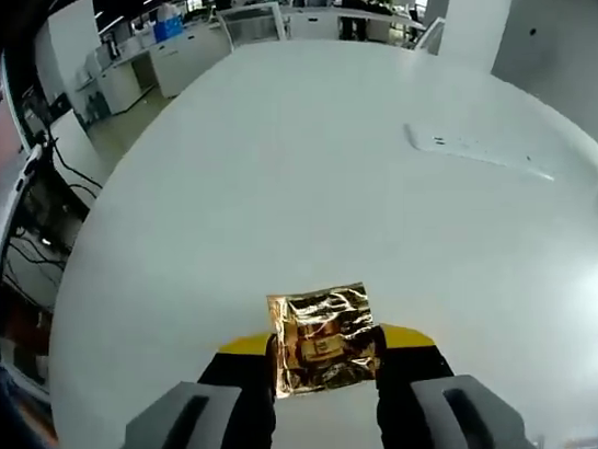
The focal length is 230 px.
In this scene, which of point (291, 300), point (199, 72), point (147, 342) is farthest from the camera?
point (199, 72)

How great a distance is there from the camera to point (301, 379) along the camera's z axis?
0.10 meters

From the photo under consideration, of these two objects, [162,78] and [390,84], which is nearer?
[390,84]

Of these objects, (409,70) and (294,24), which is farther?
(294,24)

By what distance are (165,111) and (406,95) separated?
467mm

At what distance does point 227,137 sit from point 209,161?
0.05m

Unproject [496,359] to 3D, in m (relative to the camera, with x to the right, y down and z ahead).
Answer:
(0.158, 0.114, 0.111)

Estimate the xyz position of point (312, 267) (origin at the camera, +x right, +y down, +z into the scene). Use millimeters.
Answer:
(10, 34, 178)

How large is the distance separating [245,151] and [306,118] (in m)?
0.10

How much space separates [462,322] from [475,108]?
0.42m

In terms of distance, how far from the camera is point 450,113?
29.9 cm

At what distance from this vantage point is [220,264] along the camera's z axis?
18.6 cm

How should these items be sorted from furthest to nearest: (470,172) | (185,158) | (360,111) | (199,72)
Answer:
(199,72)
(360,111)
(185,158)
(470,172)

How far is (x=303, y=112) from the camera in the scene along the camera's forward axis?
303mm

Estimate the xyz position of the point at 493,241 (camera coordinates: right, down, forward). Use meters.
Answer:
(0.192, 0.018, 0.169)

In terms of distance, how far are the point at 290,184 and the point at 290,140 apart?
7.3 cm

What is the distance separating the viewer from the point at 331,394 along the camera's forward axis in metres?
0.12

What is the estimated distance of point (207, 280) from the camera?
17.9 centimetres

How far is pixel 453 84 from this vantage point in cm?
38.2

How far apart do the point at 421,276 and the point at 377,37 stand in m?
3.75

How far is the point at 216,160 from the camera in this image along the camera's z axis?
260 millimetres

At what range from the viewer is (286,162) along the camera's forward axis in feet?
0.80

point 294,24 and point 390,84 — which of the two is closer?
point 390,84
